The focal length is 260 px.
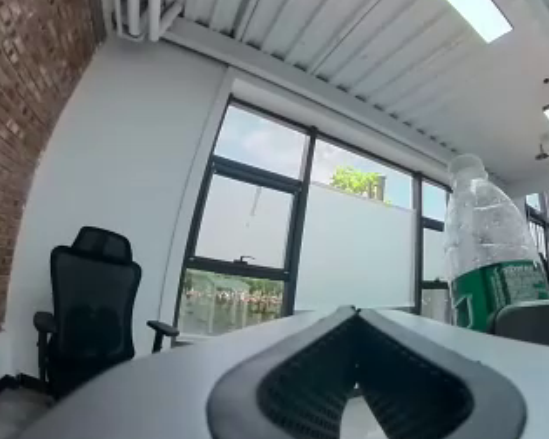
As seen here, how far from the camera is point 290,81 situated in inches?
84.93

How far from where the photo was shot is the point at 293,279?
2.34 meters

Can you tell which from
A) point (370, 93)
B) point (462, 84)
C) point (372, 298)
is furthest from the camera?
point (372, 298)

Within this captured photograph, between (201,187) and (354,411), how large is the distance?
218.2cm

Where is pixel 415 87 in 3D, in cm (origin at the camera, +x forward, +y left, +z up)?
(203.1, -128.9, 125.1)

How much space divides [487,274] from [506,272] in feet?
0.04

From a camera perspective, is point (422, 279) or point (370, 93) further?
point (422, 279)

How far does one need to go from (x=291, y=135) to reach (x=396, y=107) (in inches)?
45.73

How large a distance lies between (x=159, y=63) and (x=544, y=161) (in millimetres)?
4896

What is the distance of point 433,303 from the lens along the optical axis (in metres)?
2.97

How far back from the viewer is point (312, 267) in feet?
8.12

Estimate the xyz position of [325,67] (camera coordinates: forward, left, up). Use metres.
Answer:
(2.114, -0.402, 1.384)

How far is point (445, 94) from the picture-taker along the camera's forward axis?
6.534ft

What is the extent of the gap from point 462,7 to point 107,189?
2421mm

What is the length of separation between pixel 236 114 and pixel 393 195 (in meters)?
2.06

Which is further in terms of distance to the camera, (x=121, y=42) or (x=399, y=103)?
(x=399, y=103)

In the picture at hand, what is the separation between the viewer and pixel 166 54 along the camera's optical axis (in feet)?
6.30

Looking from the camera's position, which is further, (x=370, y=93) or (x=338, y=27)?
(x=370, y=93)

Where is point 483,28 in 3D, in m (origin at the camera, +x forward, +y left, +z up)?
(0.936, -1.137, 1.097)

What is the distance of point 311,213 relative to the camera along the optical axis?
2544 mm

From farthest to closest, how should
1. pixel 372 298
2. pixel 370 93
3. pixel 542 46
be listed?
pixel 372 298, pixel 370 93, pixel 542 46

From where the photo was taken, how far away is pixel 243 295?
2262 millimetres

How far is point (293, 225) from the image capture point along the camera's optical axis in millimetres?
2428
